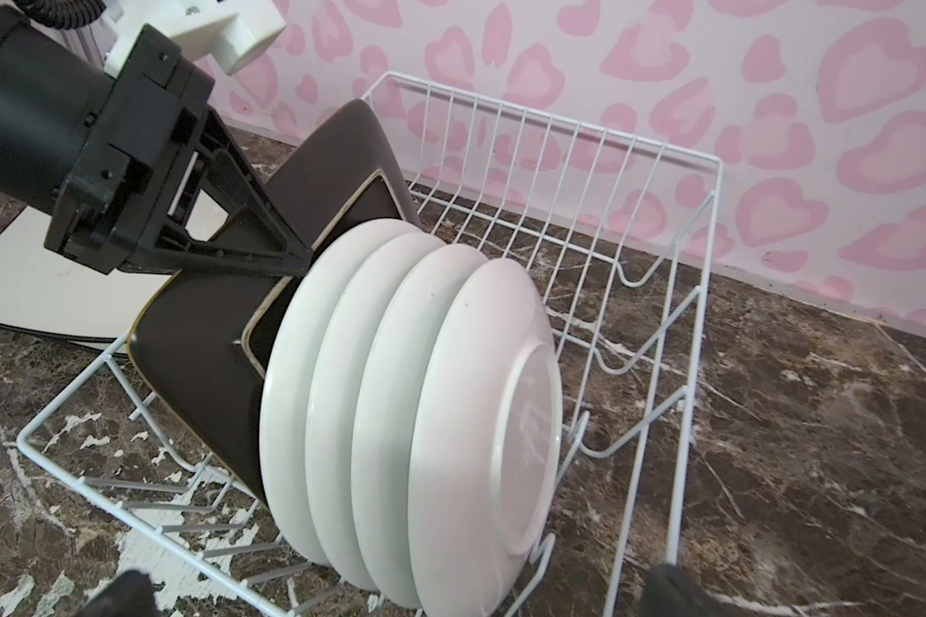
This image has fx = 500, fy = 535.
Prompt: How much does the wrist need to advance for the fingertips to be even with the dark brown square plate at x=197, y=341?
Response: 124 mm.

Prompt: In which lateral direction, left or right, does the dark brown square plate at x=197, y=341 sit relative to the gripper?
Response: Left.

